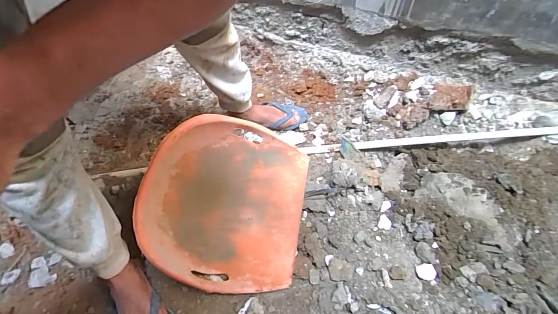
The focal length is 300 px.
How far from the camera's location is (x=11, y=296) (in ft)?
2.45

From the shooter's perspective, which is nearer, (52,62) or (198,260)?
(52,62)

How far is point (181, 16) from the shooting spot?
0.808ft

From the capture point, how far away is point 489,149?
101.6cm

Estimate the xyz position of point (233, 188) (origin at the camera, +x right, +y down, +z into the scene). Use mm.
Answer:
(-132, 92, 875)

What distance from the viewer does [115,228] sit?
65.4 centimetres

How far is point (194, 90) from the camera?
3.919 feet

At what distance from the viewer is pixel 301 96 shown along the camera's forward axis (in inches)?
47.89

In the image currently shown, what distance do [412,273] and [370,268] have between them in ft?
0.36

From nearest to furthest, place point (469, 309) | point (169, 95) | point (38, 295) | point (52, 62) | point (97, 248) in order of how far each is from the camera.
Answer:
point (52, 62) < point (97, 248) < point (469, 309) < point (38, 295) < point (169, 95)

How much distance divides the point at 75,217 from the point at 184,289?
30.9 centimetres

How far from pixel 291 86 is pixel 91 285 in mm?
933

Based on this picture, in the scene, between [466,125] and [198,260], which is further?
[466,125]

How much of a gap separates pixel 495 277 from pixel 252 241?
0.58 meters

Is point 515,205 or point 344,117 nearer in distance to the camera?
point 515,205

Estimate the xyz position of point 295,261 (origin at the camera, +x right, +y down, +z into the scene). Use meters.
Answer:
(0.042, 0.270, 0.781)

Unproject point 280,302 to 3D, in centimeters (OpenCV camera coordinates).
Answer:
(0.5, 34.8, 72.6)

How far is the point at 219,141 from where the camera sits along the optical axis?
86.5 cm

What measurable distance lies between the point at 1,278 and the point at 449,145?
1.34m

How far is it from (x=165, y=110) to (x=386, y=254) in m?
0.90

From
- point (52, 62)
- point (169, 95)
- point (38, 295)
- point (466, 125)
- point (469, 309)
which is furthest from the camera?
point (169, 95)

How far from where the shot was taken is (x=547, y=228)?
758mm

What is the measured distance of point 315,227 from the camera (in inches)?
33.86
